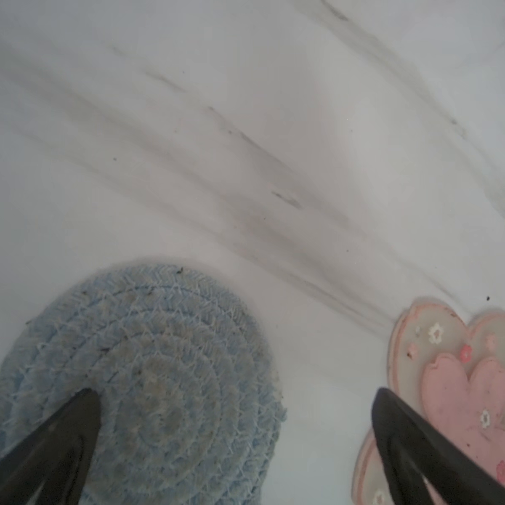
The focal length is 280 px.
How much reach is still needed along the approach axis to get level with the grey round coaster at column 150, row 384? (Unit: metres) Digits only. 0.011
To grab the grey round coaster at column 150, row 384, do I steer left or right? left
